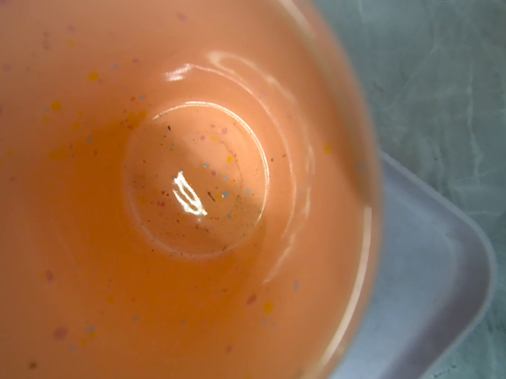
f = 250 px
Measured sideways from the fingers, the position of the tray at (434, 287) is 11.1 centimetres to the right.
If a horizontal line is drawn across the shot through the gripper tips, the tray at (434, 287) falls above it.
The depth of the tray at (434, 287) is 12.8 centimetres.
